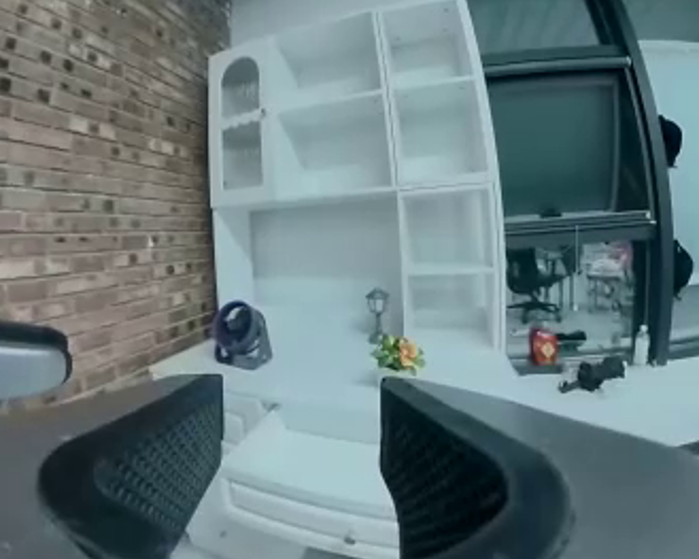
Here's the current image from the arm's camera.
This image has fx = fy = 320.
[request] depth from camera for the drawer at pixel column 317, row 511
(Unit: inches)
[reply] 19.8 in.
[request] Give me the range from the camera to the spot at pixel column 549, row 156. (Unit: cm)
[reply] 142.9 cm.
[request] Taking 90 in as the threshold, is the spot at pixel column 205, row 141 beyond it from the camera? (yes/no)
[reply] No.
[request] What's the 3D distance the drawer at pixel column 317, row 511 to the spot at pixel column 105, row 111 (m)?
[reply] 1.179 m.
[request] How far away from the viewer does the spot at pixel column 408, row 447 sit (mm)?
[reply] 102 mm.
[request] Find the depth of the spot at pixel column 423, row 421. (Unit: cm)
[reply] 9.5 cm.
